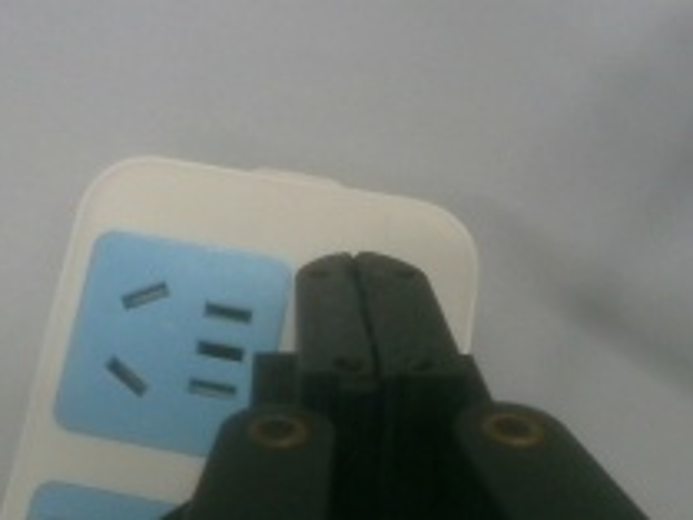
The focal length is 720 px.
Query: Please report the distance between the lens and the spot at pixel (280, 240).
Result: 125 mm
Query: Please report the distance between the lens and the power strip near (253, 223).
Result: 125 mm
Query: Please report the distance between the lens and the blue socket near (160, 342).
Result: 119 mm
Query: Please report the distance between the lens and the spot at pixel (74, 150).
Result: 155 mm
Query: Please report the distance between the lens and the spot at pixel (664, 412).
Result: 152 mm
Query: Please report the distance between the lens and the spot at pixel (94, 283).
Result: 121 mm
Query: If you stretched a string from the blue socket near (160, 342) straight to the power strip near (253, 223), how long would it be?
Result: 26 mm
